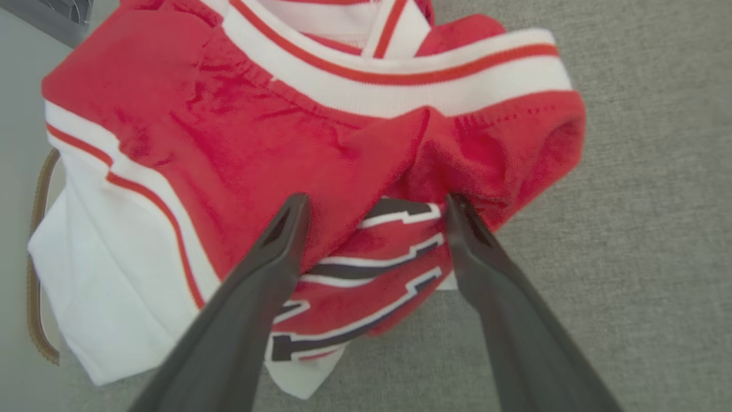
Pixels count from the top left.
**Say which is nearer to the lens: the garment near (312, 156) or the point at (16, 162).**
The garment near (312, 156)

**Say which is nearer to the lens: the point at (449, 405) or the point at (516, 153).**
The point at (516, 153)

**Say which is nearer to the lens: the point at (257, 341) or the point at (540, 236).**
The point at (257, 341)

